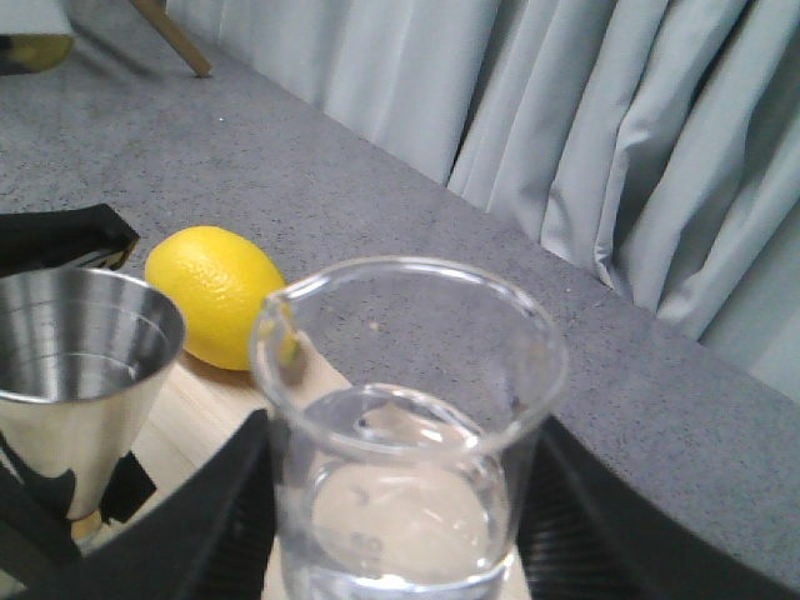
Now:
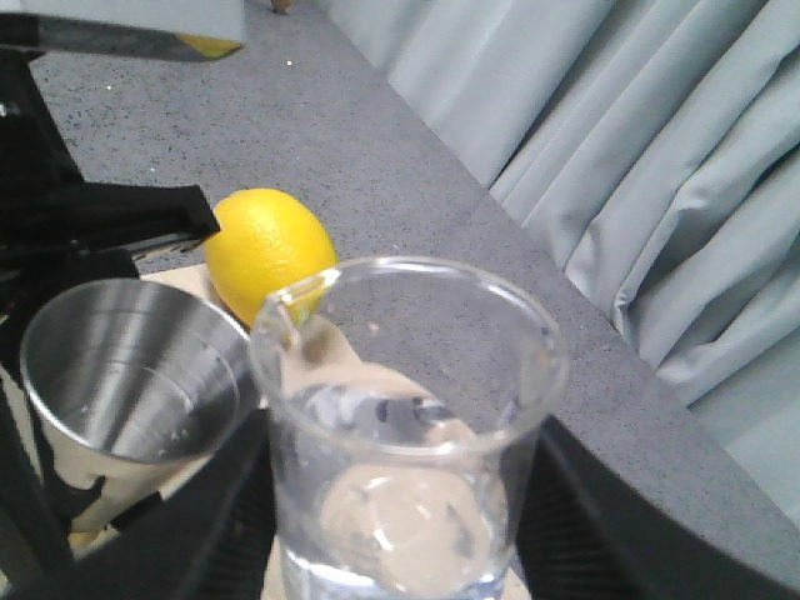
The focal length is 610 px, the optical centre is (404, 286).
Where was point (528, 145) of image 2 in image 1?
[470, 132]
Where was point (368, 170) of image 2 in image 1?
[318, 197]
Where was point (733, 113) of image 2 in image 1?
[647, 39]
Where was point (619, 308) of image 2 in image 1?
[601, 262]
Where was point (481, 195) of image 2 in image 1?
[439, 192]
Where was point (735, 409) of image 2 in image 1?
[746, 329]
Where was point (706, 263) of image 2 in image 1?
[669, 192]
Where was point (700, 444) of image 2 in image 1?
[719, 373]
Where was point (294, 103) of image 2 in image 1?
[232, 153]
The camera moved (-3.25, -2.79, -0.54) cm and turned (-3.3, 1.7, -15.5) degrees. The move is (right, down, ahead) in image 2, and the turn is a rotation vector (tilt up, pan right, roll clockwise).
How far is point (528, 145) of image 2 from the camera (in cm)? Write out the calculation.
In image 1: (470, 132)
Lens distortion: small
With the camera's turn undone = (470, 132) rotated by (3.3, -1.7, 15.5) degrees = (497, 116)
Disparity in x = 497 - 528 = -31 px
Pixels from centre = 497 - 404 = 93 px
Depth = (focal length * move right - pixels from centre * move ahead) / disparity = (610 * (-3.25) - 93 * (-0.54)) / (-31) = (-1982.5 - (-50.22)) / (-31) = -1932.28 / (-31) = 62.3 cm
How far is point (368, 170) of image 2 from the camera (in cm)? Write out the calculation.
In image 1: (318, 197)
Lens distortion: small
With the camera's turn undone = (318, 197) rotated by (3.3, -1.7, 15.5) degrees = (331, 138)
Disparity in x = 331 - 368 = -37 px
Pixels from centre = 331 - 404 = -73 px
Depth = (focal length * move right - pixels from centre * move ahead) / disparity = (610 * (-3.25) - (-73) * (-0.54)) / (-37) = (-1982.5 - 39.42) / (-37) = -2021.92 / (-37) = 54.6 cm
